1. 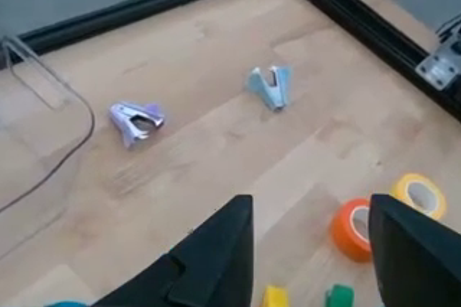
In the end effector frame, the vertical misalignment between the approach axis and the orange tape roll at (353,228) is 20 centimetres down.
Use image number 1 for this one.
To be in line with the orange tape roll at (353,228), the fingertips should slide 8 centimetres to the right.
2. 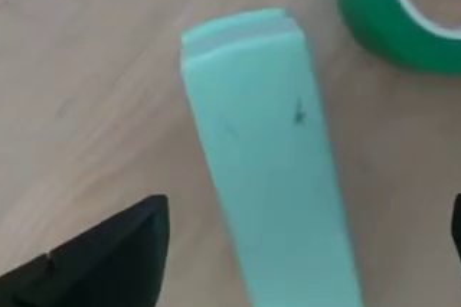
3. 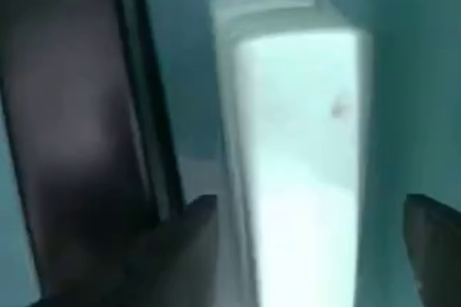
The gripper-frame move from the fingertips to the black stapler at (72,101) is 6 centimetres to the left, 2 centimetres up and 1 centimetre forward.
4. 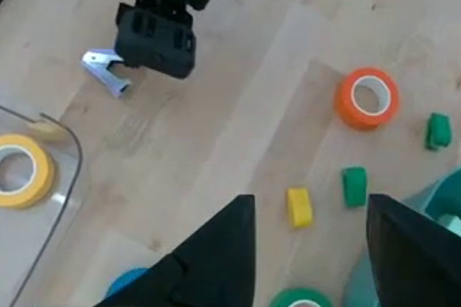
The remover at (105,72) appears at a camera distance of 44 centimetres.
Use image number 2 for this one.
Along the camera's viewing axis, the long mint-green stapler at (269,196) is 10 centimetres out.
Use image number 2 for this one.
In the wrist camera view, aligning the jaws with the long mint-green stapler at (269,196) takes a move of 1 centimetre to the left and 1 centimetre up.
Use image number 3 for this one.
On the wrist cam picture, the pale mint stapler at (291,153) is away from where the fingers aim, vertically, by 1 centimetre up.
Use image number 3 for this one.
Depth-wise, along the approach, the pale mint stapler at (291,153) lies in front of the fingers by 1 centimetre.
